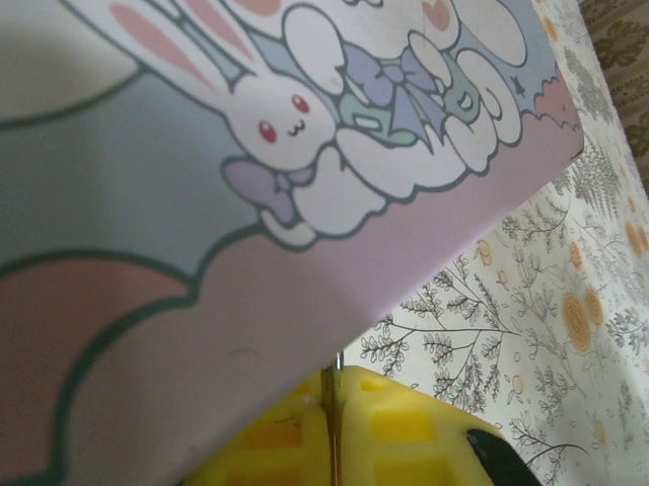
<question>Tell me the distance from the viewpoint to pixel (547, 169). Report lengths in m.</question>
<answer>That's 0.091 m.</answer>
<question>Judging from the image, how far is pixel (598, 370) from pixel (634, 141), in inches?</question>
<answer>Around 17.8 in.</answer>
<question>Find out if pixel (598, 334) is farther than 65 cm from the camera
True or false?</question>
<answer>False.</answer>
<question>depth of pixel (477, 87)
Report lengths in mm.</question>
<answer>Depth: 78 mm.</answer>
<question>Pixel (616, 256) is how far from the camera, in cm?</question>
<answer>Somewhere near 35.1 cm.</answer>
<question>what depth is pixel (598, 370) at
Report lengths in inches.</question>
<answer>I'd estimate 10.3 in.</answer>
